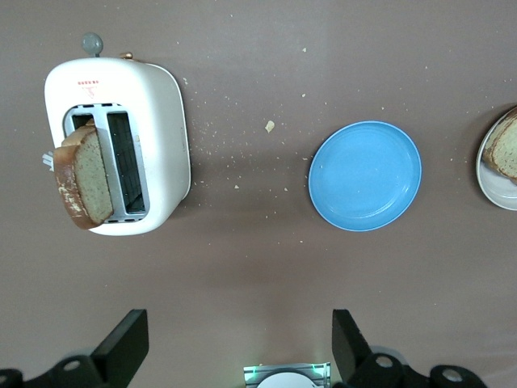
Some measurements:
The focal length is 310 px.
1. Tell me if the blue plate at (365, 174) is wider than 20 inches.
No.
